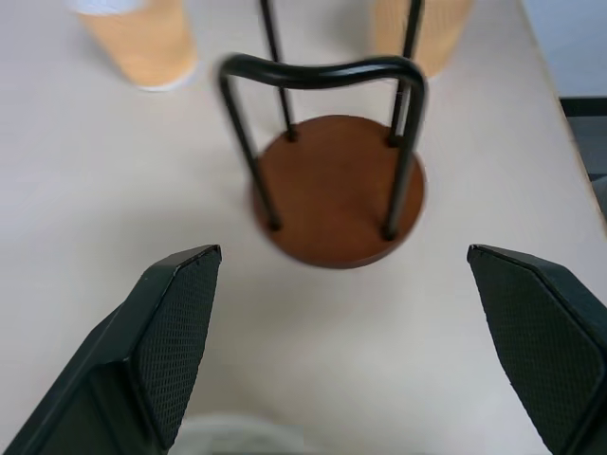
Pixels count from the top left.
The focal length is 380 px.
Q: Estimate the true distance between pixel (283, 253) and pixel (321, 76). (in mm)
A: 130 mm
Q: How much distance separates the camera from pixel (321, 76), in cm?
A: 10 cm
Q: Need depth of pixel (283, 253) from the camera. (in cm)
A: 22 cm
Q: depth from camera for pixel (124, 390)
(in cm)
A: 6 cm
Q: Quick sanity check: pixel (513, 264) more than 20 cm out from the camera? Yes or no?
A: no
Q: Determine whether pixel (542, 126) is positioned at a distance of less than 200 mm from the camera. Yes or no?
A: no
